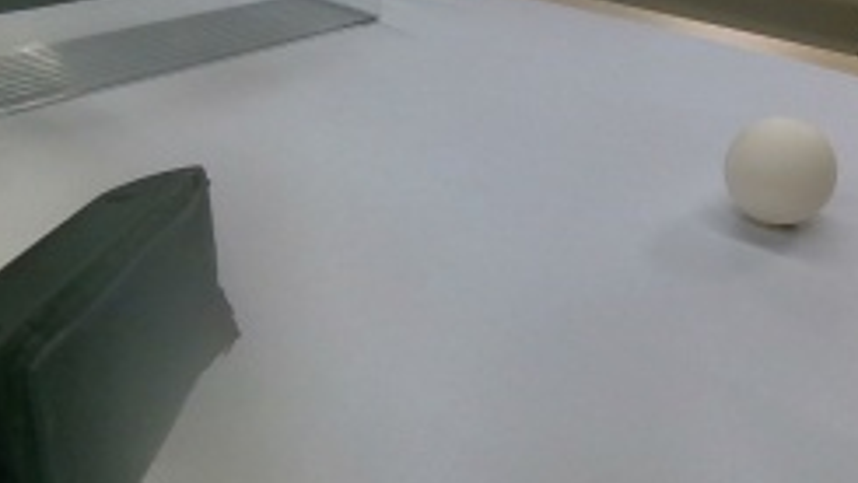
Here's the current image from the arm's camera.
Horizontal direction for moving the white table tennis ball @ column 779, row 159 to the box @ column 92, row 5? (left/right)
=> left
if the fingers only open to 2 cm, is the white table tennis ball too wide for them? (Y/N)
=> Y
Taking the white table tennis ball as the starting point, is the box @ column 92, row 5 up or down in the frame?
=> up
